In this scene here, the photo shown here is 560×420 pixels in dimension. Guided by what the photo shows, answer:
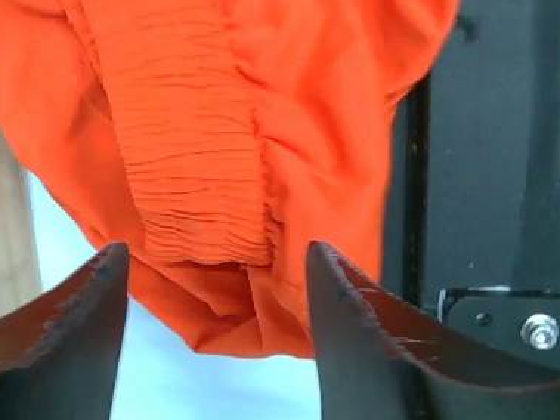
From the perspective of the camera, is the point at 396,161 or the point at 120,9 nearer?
the point at 120,9

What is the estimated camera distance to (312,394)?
0.277 metres

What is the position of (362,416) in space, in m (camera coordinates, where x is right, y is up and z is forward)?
(0.012, -0.031, 0.088)

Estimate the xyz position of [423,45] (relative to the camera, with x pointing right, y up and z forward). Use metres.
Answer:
(0.055, 0.064, 0.228)

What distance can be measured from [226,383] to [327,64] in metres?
0.160

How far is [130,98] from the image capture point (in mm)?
200

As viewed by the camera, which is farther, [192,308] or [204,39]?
[192,308]

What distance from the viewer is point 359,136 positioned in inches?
7.81

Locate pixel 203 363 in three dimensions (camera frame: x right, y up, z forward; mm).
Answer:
(-38, -74, 279)

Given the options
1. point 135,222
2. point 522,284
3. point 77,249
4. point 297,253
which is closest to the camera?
point 297,253

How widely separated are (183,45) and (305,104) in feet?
0.157

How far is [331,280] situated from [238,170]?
88 mm

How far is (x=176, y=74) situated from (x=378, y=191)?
81 millimetres

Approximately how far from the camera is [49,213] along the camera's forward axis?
27.2 cm

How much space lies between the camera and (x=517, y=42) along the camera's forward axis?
0.234m

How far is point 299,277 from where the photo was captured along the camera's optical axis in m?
0.195

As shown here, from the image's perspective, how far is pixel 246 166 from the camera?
0.197 meters

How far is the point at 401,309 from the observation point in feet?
0.334

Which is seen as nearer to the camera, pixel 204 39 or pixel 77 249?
pixel 204 39

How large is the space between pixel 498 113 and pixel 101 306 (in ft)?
0.619

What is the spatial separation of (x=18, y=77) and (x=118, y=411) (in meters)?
0.171

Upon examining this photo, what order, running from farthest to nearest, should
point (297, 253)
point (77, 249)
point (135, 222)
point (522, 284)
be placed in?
point (77, 249)
point (522, 284)
point (135, 222)
point (297, 253)

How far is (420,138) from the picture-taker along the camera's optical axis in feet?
0.820
